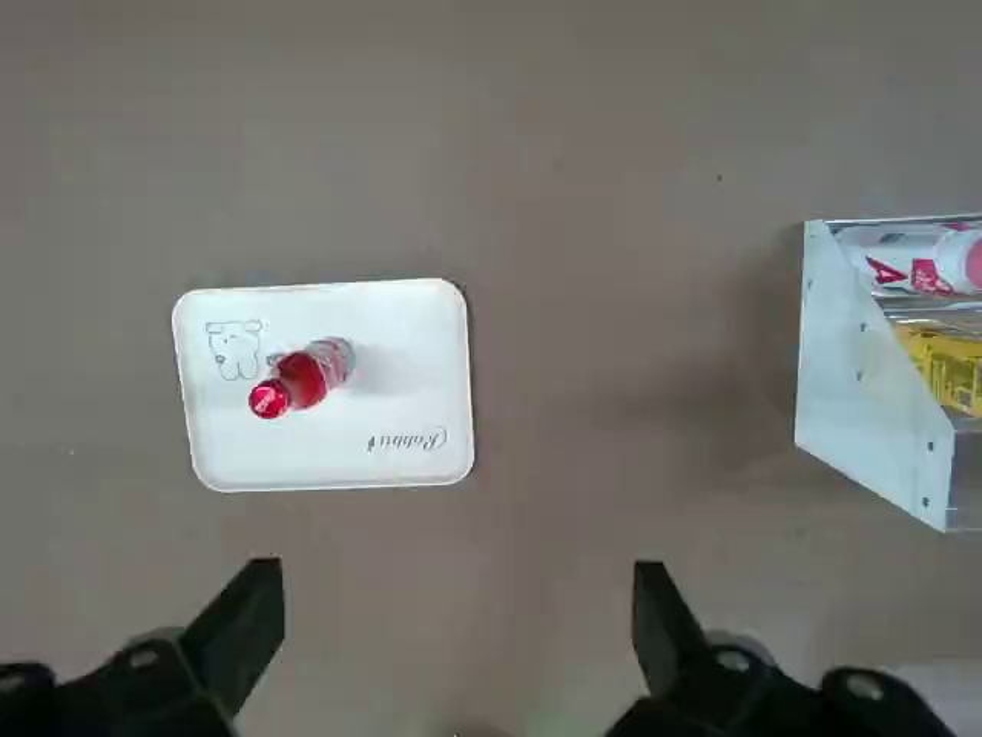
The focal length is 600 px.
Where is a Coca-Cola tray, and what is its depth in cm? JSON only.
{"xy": [392, 452], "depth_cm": 65.0}
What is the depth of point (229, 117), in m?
0.588
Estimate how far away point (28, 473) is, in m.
0.661
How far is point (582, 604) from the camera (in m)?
0.686
